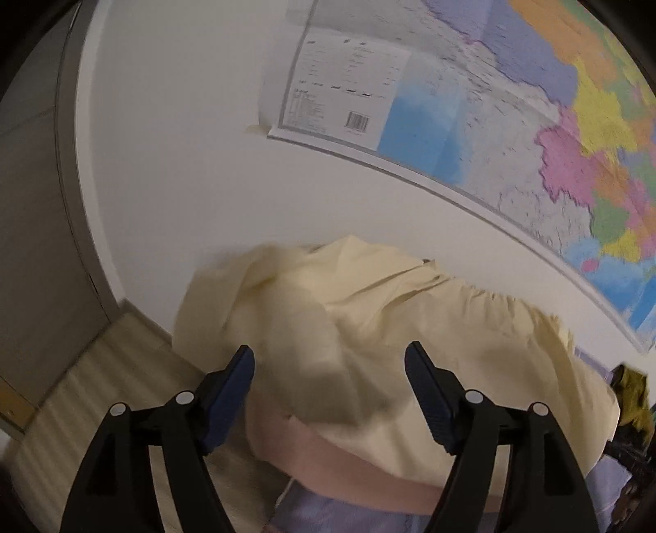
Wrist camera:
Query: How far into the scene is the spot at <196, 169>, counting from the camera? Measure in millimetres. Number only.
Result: 350
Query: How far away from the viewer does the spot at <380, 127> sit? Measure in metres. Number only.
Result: 0.236
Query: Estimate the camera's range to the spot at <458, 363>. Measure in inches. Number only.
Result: 7.0
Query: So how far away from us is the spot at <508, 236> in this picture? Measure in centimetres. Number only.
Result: 24.4
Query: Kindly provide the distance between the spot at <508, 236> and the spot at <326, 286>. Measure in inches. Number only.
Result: 9.0
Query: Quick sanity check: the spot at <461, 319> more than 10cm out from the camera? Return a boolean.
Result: True
